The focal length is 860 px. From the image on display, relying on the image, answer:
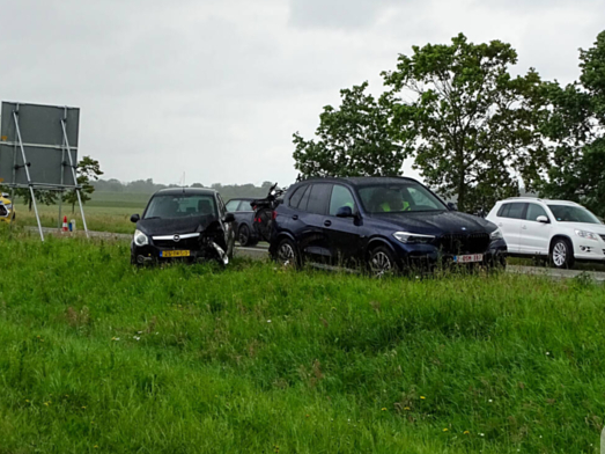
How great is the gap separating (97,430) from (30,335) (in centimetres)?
439

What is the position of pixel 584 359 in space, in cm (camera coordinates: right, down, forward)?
(241, 113, 745)

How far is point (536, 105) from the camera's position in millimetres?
37515

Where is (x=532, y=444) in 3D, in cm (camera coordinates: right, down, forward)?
(164, 155, 623)

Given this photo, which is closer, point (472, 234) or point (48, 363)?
point (48, 363)

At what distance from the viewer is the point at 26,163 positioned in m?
22.0

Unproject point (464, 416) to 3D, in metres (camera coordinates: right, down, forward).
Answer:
(1.29, 1.51, 6.94)

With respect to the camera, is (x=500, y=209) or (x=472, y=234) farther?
(x=500, y=209)

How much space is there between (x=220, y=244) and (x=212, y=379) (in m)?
8.42

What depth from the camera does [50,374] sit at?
26.5 feet

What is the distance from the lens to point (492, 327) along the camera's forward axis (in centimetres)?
874

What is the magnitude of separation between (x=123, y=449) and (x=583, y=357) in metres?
4.01

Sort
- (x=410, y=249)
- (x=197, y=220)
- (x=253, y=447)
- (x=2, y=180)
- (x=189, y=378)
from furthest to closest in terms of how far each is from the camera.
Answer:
(x=2, y=180) > (x=197, y=220) > (x=410, y=249) > (x=189, y=378) > (x=253, y=447)

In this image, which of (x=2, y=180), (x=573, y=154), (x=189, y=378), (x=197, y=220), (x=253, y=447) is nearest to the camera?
(x=253, y=447)

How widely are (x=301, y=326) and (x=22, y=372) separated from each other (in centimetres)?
313

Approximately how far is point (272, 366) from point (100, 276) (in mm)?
7541

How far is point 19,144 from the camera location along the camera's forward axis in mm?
21812

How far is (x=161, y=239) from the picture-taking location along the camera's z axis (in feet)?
52.7

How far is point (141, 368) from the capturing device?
8.37 metres

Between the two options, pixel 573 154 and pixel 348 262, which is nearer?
pixel 348 262

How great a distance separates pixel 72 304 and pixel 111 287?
911 millimetres

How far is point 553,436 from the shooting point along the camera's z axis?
6.29 metres

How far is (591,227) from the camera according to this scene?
21.3 meters
